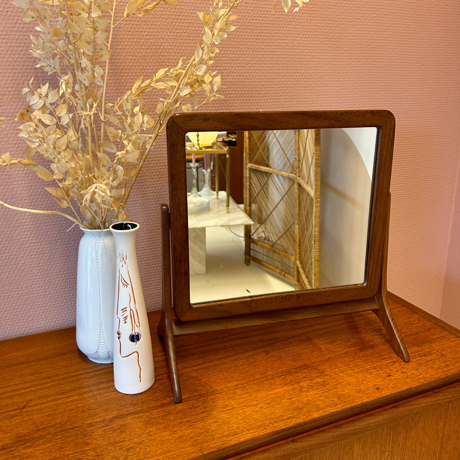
- How far does the camera sit from the white bud vase seen at (130,317), in meters?
- 1.065 meters.
- Distance of the white bud vase seen at (130,317) relative to the wooden mirror frame seen at (289,298), in meters?
- 0.289 meters.
- Is it the mirror support leg seen at (168,309) or the spot at pixel (374,62) that's closer to the camera?
- The mirror support leg seen at (168,309).
- Estimate how far from the lens the wooden mirror frame seen at (289,298) is. Use meters.
- 1.193 meters.
- Need depth of the spot at pixel (187,380) from the camera. Use meters.
- 1.127 meters.
- Estimate the extra distance from the camera to the mirror glass seen at (278,210) compared with the spot at pixel (60,141). Use meters.
- 0.162 meters.
- How far does the wooden mirror stand base seen at (264,317) lie from the point of view of this shot, in meters?
- 1.193 meters.
- What's the camera's distance to the spot at pixel (16,235), in meters?
- 1.217 meters.
